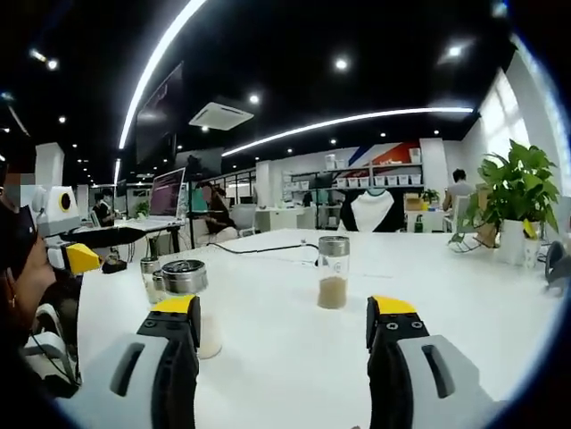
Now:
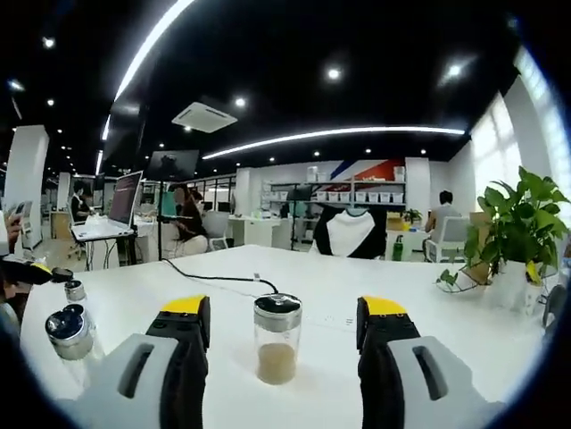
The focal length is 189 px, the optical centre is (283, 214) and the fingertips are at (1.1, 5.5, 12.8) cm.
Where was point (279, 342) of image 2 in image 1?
[333, 275]
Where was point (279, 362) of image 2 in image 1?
[335, 289]
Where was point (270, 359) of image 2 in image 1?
[328, 287]
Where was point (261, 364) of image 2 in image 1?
[321, 291]
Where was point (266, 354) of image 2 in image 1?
[325, 284]
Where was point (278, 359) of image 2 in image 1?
[334, 287]
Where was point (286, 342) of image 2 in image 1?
[338, 275]
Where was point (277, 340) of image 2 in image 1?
[332, 274]
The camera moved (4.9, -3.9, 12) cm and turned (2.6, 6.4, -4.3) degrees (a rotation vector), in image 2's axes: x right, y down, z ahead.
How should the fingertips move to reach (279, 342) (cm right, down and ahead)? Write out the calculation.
Same point in image 1: (333, 275)
Lens distortion: too large to triangulate
Depth by eye: about 17.4 cm
Right of the camera: about -0.4 cm
Down from the camera: about 14.2 cm
From the fingertips = (right, down, depth) - fingertips = (-0.4, 14.2, 17.4) - (1.1, 5.5, 12.8) = (-1.5, 8.7, 4.6) cm
Between the fingers? no
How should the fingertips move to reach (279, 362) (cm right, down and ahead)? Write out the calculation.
Same point in image 1: (335, 289)
Lens distortion: too large to triangulate
Depth by eye: about 17.6 cm
Right of the camera: about -0.5 cm
Down from the camera: about 17.8 cm
From the fingertips = (right, down, depth) - fingertips = (-0.5, 17.8, 17.6) - (1.1, 5.5, 12.8) = (-1.6, 12.3, 4.8) cm
Between the fingers? no
